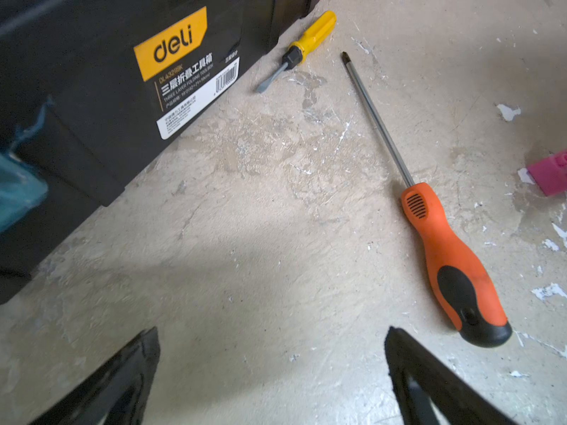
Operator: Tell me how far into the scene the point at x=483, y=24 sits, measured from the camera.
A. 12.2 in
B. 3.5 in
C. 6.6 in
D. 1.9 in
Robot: A. 12.2 in
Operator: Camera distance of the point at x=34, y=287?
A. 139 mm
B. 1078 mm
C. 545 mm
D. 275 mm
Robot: A. 139 mm
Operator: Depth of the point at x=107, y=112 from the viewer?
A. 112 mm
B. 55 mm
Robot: A. 112 mm
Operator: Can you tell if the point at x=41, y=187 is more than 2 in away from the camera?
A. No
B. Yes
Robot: B. Yes
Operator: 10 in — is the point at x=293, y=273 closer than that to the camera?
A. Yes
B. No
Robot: A. Yes
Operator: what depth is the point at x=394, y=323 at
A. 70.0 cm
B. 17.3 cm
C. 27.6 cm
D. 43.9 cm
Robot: B. 17.3 cm
